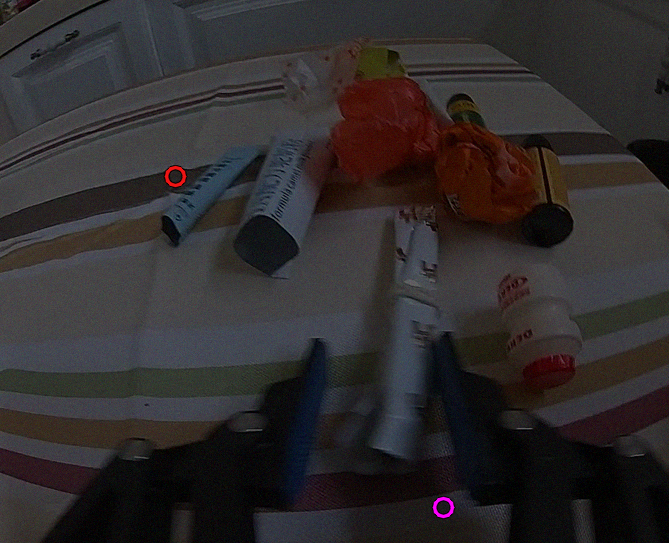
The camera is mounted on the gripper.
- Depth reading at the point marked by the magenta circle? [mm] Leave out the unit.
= 93
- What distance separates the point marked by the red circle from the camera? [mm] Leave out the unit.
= 222
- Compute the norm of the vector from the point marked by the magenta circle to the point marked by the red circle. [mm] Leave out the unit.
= 223
